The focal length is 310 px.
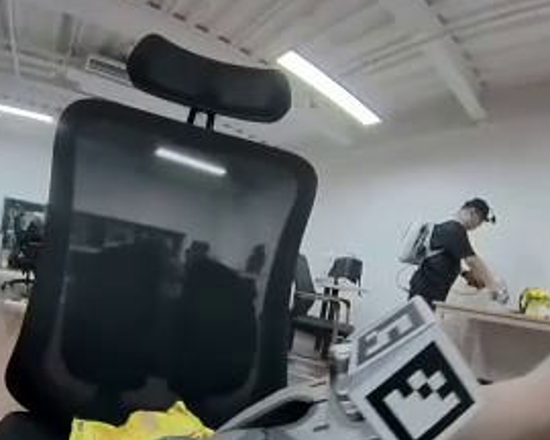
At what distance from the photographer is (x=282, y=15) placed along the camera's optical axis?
7.953 feet

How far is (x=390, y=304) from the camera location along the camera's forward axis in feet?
10.199

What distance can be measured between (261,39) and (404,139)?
181.7cm

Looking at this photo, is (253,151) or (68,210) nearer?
(68,210)

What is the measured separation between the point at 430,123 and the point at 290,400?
3613mm

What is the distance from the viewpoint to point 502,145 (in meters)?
2.657

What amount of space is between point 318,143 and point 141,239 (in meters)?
3.946

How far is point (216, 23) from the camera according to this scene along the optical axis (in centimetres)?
255.8

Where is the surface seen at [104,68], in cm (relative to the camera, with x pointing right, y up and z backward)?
(-164.4, 158.9, -275.9)

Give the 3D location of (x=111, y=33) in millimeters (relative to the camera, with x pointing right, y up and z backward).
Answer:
(-1429, 1768, -2464)

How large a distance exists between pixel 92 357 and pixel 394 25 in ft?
9.695

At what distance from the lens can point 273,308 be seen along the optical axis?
58.0 cm

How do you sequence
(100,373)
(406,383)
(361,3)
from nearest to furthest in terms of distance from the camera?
(406,383)
(100,373)
(361,3)

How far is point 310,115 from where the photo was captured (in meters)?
3.596

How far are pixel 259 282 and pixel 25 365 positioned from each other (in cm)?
42.9

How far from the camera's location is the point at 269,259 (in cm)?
59.8

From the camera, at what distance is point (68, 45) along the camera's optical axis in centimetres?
255.0

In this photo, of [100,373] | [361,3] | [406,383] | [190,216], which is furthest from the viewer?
[361,3]

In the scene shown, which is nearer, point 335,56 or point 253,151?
point 253,151

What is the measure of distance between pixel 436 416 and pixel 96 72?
3.558 metres

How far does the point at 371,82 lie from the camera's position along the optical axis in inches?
123.76

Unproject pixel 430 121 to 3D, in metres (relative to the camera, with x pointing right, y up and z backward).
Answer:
(1.665, 1.096, -3.196)

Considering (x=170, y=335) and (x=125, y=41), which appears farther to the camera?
(x=125, y=41)
